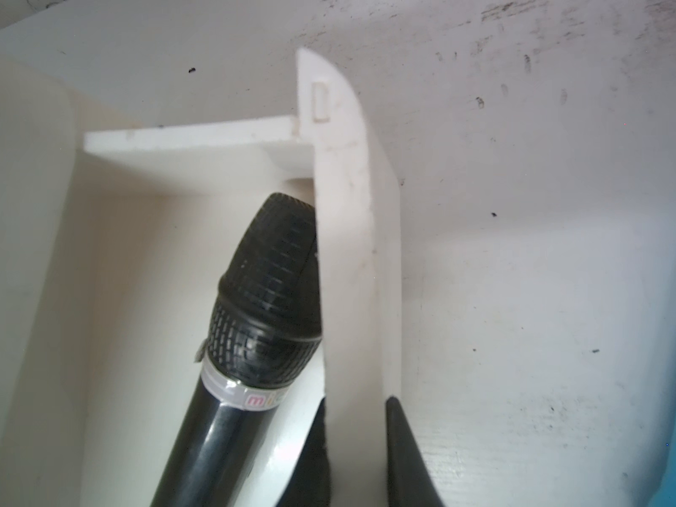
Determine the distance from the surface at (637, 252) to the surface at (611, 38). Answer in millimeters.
138
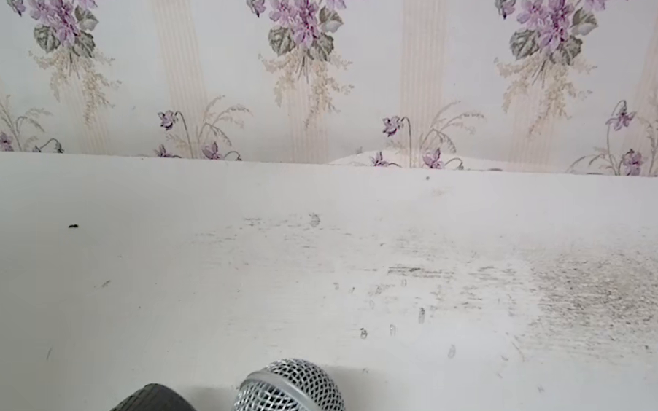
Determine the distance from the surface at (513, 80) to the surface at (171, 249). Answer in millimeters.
341
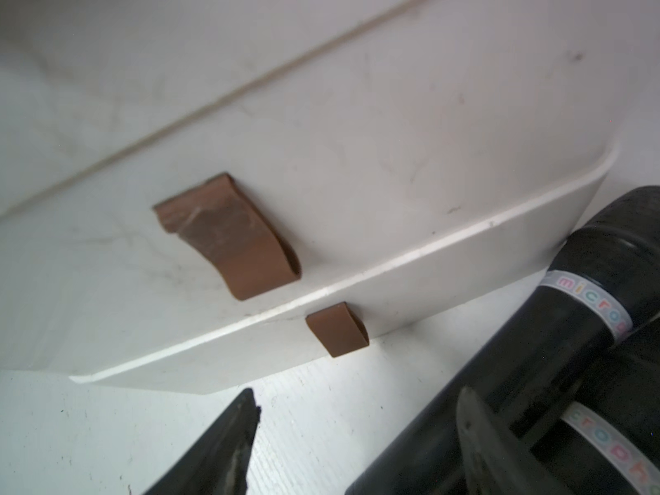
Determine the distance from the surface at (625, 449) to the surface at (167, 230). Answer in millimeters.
146
